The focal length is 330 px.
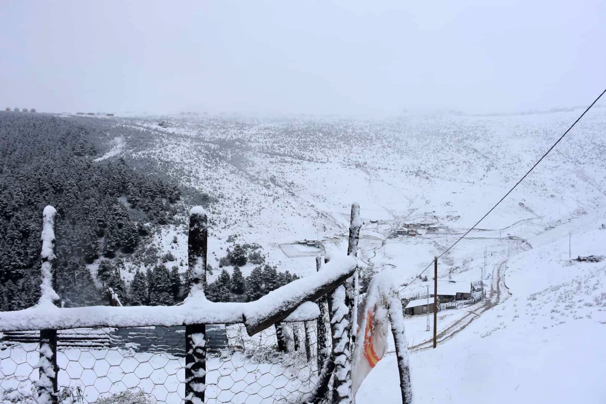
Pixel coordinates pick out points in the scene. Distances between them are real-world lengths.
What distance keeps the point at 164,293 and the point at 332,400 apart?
78.2 feet

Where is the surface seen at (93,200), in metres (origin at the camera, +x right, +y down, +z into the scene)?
(-22.21, -0.18, 34.50)

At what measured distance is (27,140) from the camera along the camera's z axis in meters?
58.8

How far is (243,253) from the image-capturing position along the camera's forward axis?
111 feet

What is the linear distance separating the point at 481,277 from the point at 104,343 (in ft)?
115

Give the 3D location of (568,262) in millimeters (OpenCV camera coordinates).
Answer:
(22995, 5267, 28172)

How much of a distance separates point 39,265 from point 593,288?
2796 centimetres

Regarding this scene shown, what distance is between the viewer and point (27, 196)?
3309cm

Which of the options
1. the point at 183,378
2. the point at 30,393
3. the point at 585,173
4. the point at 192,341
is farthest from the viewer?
the point at 585,173

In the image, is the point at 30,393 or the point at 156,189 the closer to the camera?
the point at 30,393

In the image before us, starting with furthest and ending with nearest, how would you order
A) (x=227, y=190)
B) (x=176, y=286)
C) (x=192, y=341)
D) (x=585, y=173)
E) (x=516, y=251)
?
1. (x=585, y=173)
2. (x=227, y=190)
3. (x=516, y=251)
4. (x=176, y=286)
5. (x=192, y=341)

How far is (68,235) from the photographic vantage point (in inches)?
1133

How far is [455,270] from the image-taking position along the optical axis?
38.1 m

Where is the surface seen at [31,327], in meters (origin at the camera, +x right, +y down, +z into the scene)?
(-1.42, 0.66, 1.70)

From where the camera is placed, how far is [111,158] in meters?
57.9

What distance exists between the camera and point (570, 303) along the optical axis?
8883mm

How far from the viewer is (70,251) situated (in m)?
28.1

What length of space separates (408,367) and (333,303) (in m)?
0.78

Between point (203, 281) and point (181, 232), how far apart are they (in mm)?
36596

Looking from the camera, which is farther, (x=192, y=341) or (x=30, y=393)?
(x=30, y=393)

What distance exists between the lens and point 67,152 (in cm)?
5500

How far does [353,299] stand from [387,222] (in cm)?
5175

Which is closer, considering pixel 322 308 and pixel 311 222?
pixel 322 308
